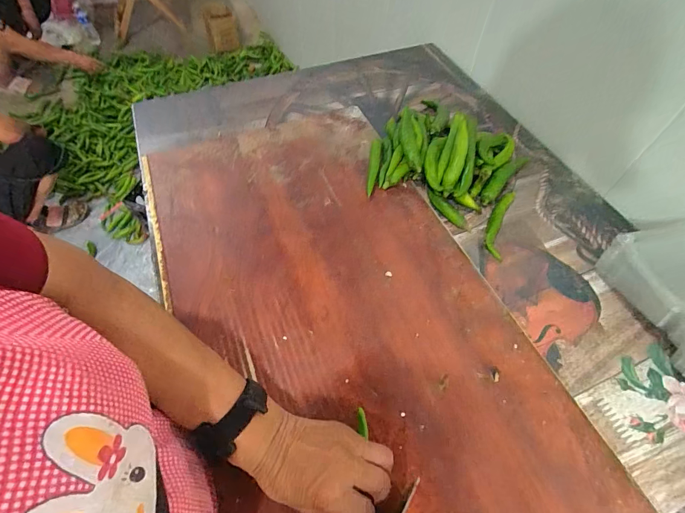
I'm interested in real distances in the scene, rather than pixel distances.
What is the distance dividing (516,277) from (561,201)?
0.648 ft

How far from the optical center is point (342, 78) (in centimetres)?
78.6

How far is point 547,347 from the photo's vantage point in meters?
0.451

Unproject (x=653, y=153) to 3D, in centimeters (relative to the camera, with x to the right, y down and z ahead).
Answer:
(46.5, -15.4, 53.9)

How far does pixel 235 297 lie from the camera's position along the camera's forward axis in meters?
0.472

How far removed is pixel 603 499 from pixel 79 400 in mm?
449

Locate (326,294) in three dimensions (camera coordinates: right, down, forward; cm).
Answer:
(-2.1, 5.0, 47.7)

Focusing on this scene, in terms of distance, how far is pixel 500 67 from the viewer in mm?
1002

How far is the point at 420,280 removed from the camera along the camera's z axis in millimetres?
488

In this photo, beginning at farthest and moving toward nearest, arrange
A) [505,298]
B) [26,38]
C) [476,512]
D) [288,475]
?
[26,38]
[505,298]
[476,512]
[288,475]

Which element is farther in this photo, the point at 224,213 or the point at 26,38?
the point at 26,38

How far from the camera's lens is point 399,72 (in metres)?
0.825

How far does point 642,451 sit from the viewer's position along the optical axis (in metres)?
0.387

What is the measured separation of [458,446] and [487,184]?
39.5 cm

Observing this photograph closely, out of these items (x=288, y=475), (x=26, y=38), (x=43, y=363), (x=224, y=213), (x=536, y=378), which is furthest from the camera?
(x=26, y=38)

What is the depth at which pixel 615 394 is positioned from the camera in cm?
42.0

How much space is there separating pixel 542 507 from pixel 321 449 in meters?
0.227

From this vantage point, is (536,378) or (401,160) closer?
(536,378)

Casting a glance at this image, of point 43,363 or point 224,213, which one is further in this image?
point 224,213

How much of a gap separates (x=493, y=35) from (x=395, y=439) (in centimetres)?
98.1

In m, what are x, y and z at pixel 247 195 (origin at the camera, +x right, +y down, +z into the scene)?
(-0.154, -0.098, 0.585)

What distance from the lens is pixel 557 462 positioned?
368 millimetres

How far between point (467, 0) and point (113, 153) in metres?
1.653
